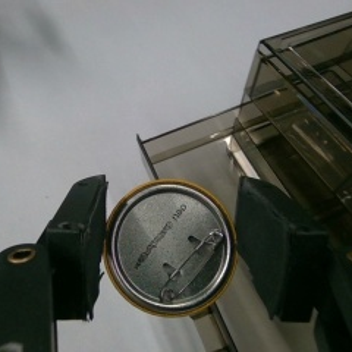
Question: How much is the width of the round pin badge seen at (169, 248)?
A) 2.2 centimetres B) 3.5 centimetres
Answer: B

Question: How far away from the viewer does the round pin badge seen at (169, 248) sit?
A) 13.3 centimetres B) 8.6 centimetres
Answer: B

